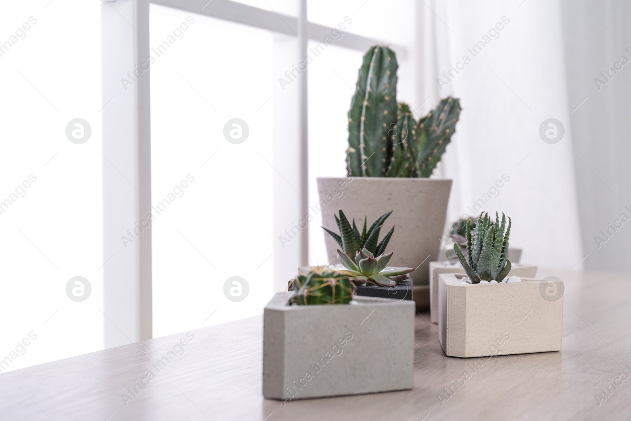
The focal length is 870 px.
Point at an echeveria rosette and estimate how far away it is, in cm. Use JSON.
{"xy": [372, 269], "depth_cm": 67.3}
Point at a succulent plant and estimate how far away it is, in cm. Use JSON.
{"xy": [393, 125], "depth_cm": 89.1}
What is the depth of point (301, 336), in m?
0.577
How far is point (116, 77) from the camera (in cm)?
89.7
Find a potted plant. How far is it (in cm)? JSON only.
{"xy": [395, 165], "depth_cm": 88.4}
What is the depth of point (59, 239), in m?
0.972
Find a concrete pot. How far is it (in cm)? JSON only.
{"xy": [337, 348], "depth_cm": 58.1}
